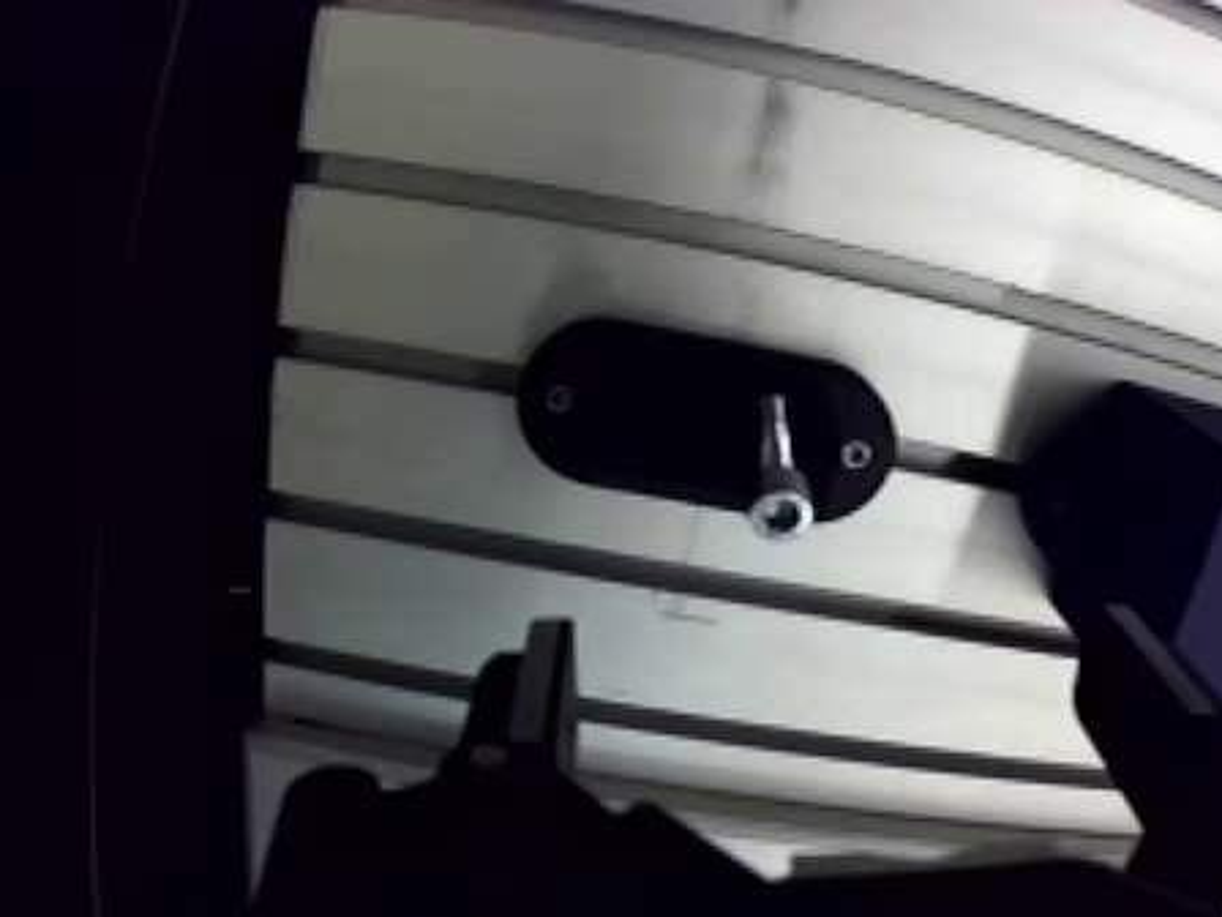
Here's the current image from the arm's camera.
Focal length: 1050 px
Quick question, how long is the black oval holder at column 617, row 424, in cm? 10.6 centimetres
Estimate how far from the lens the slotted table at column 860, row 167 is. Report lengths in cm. 26.4 centimetres
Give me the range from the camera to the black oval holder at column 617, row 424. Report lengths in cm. 27.6 centimetres
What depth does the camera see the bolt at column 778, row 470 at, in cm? 25.0 centimetres
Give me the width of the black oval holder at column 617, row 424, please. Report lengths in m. 0.045 metres
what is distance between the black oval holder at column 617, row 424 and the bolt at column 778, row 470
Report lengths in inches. 1.9 inches
